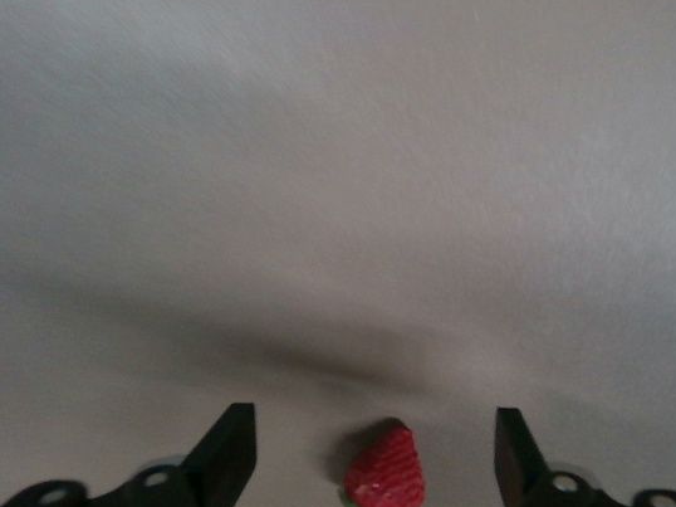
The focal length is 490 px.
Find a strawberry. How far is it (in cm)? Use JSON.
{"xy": [383, 481], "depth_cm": 18.4}
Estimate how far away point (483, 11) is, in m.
0.166
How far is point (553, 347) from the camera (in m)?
0.188
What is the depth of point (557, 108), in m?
0.172
